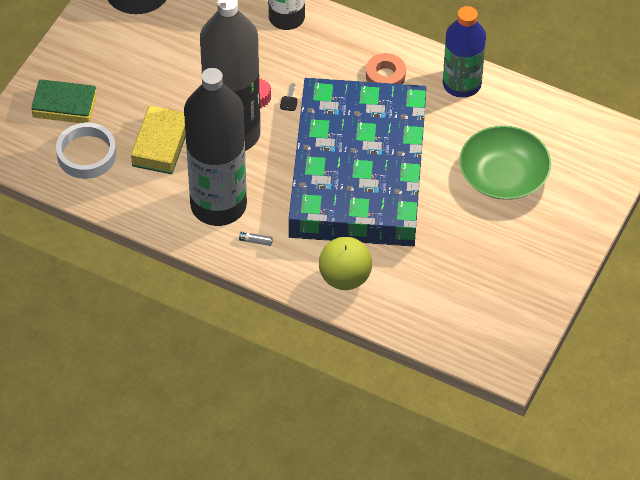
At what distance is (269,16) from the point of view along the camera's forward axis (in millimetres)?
3998

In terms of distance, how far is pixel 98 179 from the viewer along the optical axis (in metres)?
3.818

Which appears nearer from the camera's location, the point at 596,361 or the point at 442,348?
the point at 442,348

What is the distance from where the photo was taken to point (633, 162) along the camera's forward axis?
3.841 meters

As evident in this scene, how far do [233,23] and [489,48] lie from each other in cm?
143.4

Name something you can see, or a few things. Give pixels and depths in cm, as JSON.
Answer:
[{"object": "bottle", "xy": [464, 54], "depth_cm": 382.7}, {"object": "bowl", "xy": [505, 162], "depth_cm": 383.5}]

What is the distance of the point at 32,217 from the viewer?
473.7 cm

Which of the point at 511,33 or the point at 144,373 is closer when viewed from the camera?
the point at 144,373

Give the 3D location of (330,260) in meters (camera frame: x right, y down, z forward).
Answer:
(0.016, 0.031, 3.649)

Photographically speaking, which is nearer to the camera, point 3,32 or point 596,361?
point 596,361

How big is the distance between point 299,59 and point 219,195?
0.361 metres

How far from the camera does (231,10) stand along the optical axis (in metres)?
3.615

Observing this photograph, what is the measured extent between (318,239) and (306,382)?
0.815 m

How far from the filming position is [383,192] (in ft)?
12.279

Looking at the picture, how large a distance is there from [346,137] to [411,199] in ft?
0.508

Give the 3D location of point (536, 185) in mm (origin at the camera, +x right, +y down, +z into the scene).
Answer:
(335, -84, 3792)

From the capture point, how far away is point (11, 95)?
3914 mm

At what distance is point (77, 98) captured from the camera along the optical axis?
3878mm
